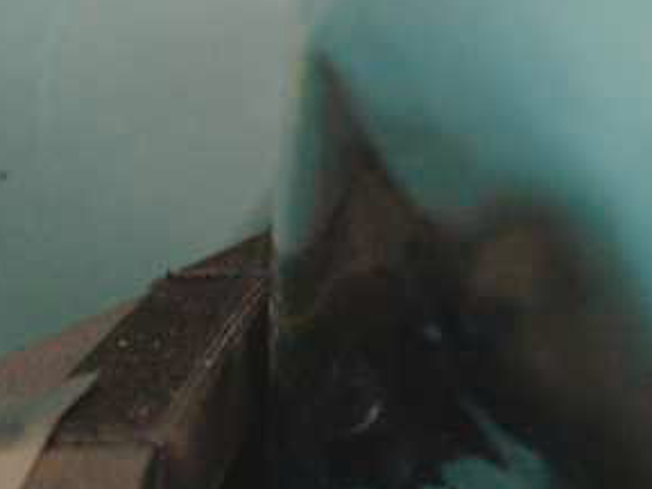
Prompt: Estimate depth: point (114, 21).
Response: 0.164 m

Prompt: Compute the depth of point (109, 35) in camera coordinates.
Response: 0.163 m

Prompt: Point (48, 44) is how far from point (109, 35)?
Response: 0.007 m

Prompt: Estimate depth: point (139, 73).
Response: 0.162 m

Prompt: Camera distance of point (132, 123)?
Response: 0.160 m

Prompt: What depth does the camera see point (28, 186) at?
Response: 0.157 m

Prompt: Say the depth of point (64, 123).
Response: 0.160 m

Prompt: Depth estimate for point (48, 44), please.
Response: 0.162 m

